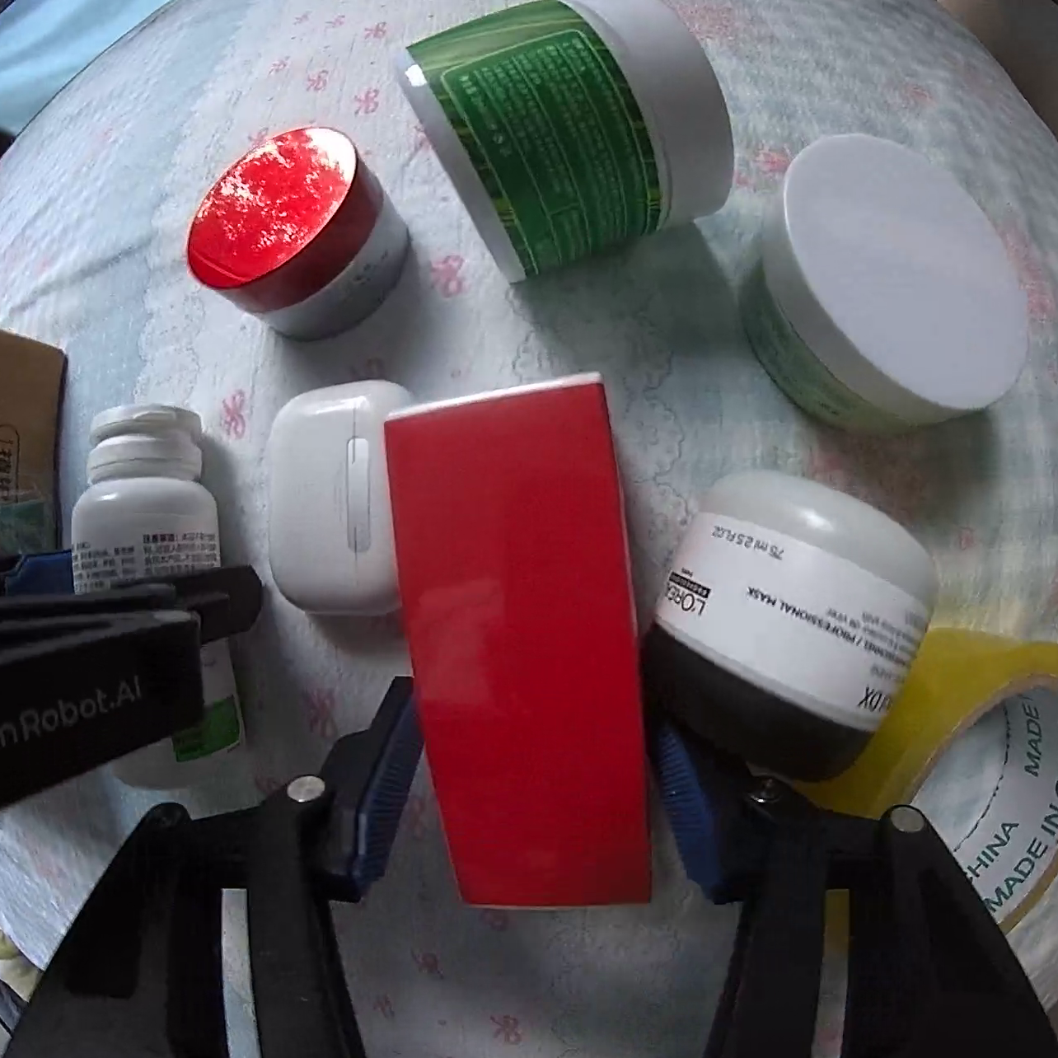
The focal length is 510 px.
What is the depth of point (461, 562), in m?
0.09
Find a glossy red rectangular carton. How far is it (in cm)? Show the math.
Pixel: (522, 643)
Endpoints: (410, 660), (637, 636)
Size in the image = sqrt((637 - 410)**2 + (660 - 636)**2) = 228 px
True size ~ 4.4 cm
Distance from the camera = focal length * true size / size in the image = 510 * 4.4 / 228 = 9.8 cm
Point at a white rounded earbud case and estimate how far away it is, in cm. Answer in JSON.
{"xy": [333, 512], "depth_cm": 10.5}
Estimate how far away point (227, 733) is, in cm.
11.8
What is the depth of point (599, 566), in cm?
8.9
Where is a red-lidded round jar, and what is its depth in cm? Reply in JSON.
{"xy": [296, 231], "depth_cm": 8.6}
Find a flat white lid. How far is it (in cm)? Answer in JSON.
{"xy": [885, 289], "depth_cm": 6.7}
